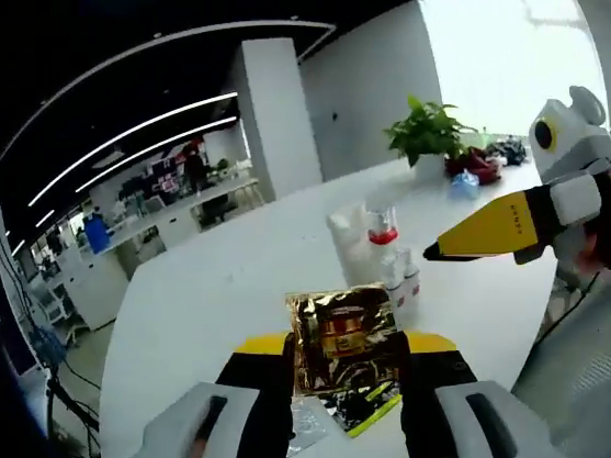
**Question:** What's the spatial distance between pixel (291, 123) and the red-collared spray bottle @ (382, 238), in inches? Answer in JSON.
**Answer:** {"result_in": 109.6}

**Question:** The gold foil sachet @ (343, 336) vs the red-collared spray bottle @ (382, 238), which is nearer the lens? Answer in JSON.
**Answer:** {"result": "gold foil sachet"}

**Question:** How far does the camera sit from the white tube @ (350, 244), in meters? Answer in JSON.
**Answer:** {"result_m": 0.288}

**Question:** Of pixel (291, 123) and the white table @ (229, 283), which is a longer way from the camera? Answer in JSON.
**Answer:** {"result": "pixel (291, 123)"}

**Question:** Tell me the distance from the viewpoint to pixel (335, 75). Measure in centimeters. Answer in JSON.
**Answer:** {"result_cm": 280.7}

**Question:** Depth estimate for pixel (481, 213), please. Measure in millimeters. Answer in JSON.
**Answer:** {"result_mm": 97}

